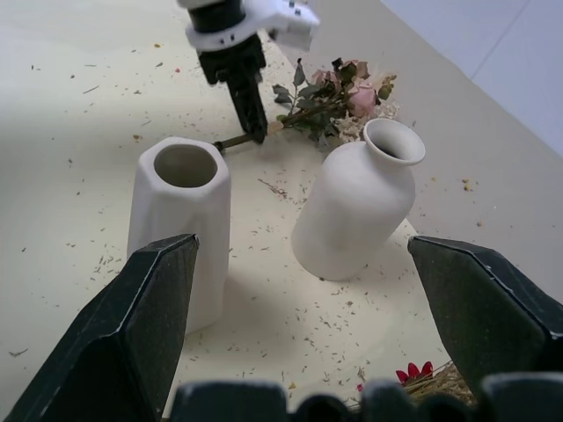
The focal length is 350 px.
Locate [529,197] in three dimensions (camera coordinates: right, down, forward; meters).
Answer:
(0.361, -0.017, 0.490)

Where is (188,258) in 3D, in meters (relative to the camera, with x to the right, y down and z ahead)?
(-0.025, 0.014, 0.097)

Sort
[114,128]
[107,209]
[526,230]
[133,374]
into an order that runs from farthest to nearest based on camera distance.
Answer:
[526,230] > [114,128] > [107,209] > [133,374]

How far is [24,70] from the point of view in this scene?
15.15 inches

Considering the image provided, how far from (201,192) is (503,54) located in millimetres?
724

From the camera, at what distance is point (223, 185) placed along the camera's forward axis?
0.167m

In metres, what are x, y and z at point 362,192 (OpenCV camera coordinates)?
(0.060, -0.012, 0.243)

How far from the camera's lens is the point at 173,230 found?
0.168m

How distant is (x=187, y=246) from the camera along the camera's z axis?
0.096m

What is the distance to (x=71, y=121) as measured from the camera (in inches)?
14.04

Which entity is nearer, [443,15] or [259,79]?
[259,79]

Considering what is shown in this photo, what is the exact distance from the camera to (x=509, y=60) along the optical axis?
63.4 centimetres

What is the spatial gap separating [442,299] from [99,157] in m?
0.338

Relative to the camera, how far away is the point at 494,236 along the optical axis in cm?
41.6

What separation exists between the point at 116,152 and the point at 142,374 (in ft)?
1.074

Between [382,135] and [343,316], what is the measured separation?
0.155 m

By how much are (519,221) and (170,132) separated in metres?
0.451

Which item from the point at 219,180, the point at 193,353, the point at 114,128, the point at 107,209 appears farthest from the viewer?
the point at 114,128

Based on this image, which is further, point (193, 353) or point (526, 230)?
point (526, 230)

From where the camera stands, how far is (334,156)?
263mm

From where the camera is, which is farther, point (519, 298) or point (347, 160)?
point (347, 160)

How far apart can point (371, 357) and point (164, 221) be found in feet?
0.690

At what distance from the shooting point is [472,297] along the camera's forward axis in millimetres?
75
